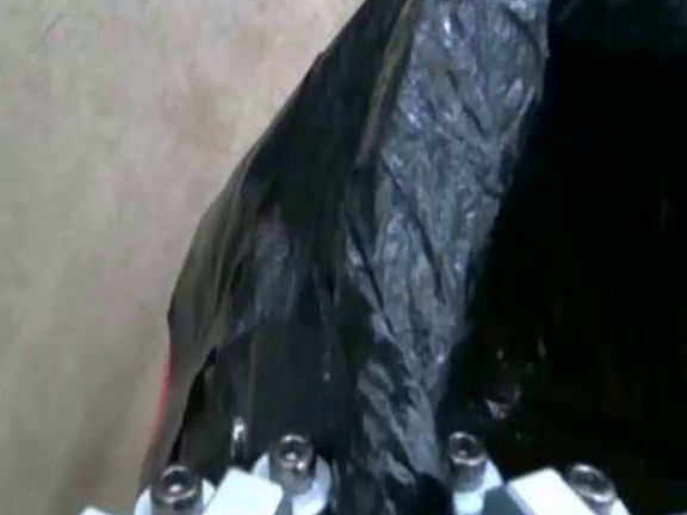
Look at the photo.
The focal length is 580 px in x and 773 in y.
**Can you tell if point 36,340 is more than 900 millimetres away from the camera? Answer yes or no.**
no

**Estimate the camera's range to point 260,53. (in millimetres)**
I'd say 580 millimetres.

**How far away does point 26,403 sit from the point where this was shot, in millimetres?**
I'd say 366 millimetres.

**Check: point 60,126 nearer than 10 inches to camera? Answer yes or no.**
no

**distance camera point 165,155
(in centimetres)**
I'd estimate 48.4 centimetres.

